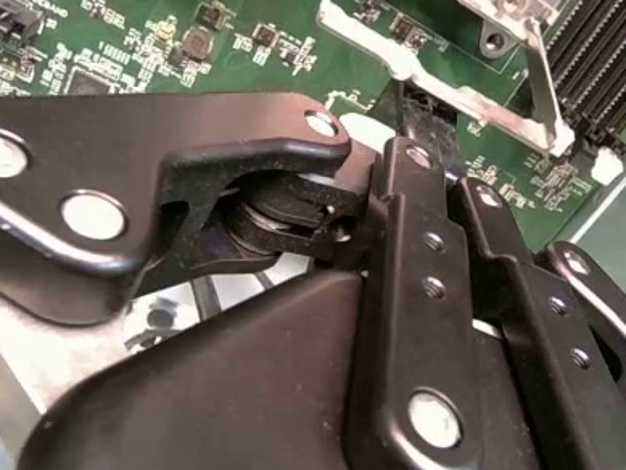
Find the distance between the cpu cover seen at (409, 4) and the camera. Answer in millimeters. Answer: 183 mm
Of pixel (145, 100) and pixel (517, 459), which is a longer way from the camera? Answer: Pixel (145, 100)
Camera-to-pixel (259, 382) range in millimeters? Answer: 72 mm
how far between the cpu cover seen at (409, 4) and pixel (259, 382)
Answer in millimeters. Answer: 143 mm
At what distance from the camera does pixel (573, 306) appear in millimeters? Answer: 103 mm
i need the depth for pixel (396, 140)
Answer in millimeters. Answer: 135 mm
